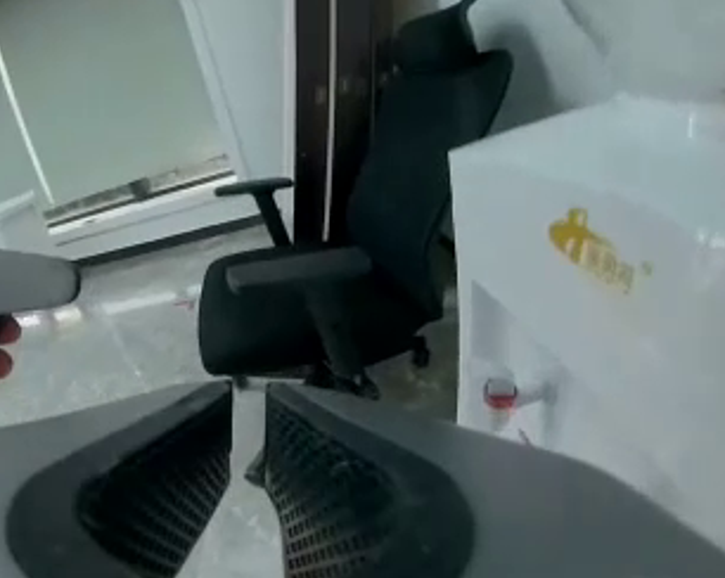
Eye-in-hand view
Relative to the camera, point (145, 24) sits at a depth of 166.6 cm.
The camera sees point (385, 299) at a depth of 78.9 cm.
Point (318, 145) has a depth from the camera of 112.4 cm.
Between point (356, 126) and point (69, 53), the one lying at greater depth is point (69, 53).
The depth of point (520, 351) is 30.2 cm.
